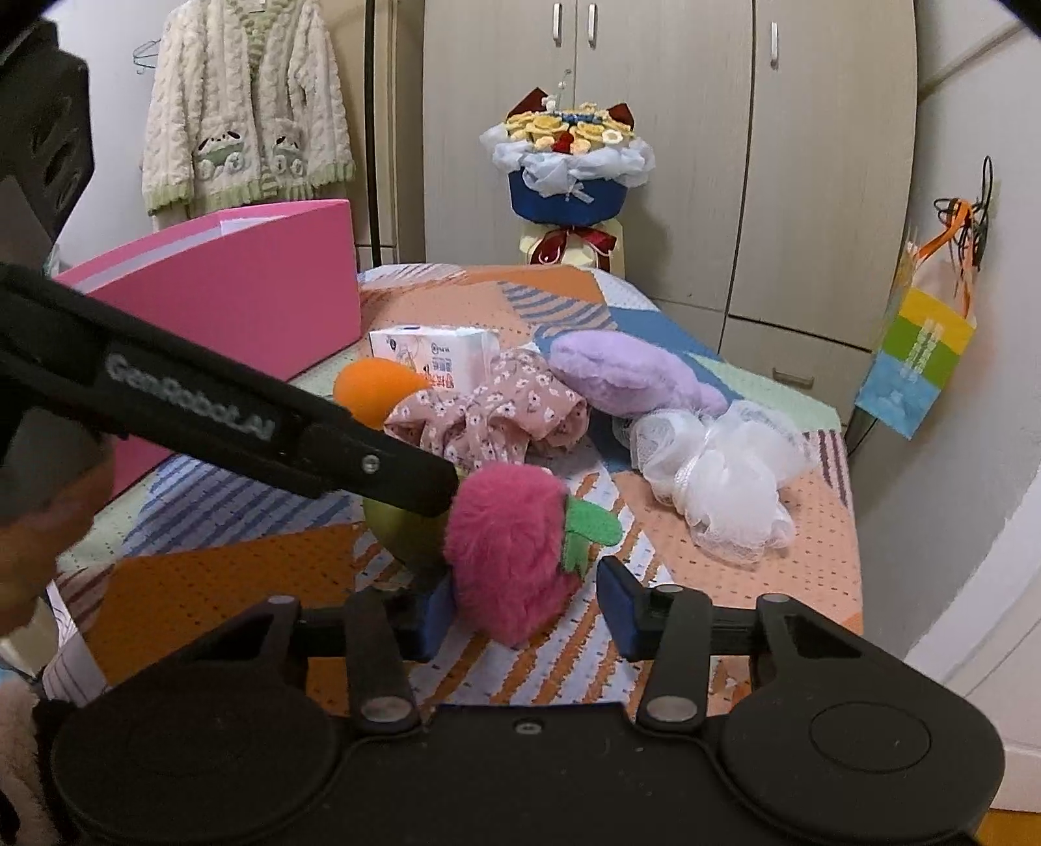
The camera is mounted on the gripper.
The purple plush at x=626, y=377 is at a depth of 18.9 cm.
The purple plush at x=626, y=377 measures 3.3 cm across.
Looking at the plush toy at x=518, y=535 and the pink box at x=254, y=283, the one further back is the pink box.
